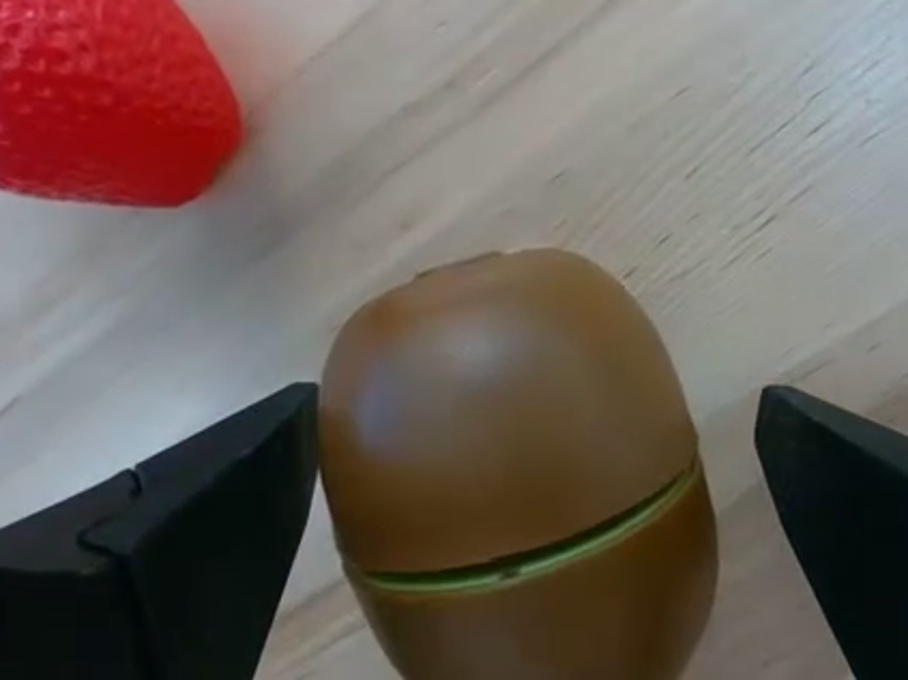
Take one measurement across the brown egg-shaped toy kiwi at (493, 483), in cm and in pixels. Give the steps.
Physical span ≈ 5.0 cm
Edges: (332, 517), (698, 442)
Span in the image = √((698 - 332)² + (517 - 442)²) = 374 px
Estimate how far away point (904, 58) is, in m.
0.104
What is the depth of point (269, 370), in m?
0.122
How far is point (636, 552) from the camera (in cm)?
8.6
